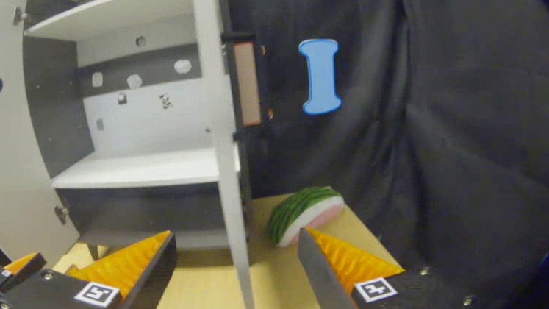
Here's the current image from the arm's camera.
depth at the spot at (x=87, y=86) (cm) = 53
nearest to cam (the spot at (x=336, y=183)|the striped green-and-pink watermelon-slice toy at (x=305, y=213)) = striped green-and-pink watermelon-slice toy at (x=305, y=213)
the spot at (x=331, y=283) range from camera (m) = 0.09
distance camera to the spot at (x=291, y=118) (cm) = 79
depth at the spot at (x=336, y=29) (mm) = 690
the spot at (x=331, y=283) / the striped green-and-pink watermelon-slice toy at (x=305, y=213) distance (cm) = 57
